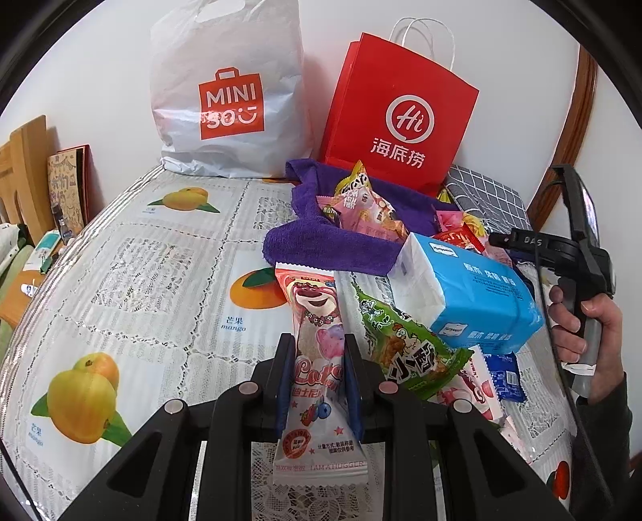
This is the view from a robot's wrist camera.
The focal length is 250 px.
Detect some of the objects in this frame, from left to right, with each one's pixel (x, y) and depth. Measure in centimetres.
- purple towel: [311, 240], 20.3 cm
- red paper bag: [395, 110], 29.9 cm
- green snack bag: [407, 353], 12.2 cm
- red snack packet: [463, 237], 27.2 cm
- blue tissue pack: [468, 298], 14.9 cm
- checkered cloth: [500, 209], 46.0 cm
- small blue packet: [503, 370], 15.7 cm

